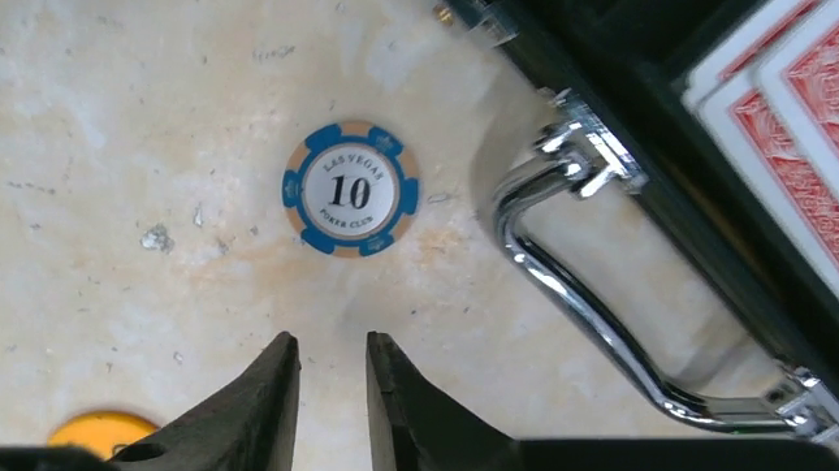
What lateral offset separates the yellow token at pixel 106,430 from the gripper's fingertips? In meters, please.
Looks like 0.076 meters left.
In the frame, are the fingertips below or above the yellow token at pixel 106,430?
In the frame, the fingertips are above the yellow token at pixel 106,430.
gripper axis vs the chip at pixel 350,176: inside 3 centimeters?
Yep
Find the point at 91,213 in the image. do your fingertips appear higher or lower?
The fingertips are lower in the image.
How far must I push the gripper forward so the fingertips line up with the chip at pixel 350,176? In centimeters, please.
It's 4.6 centimeters.
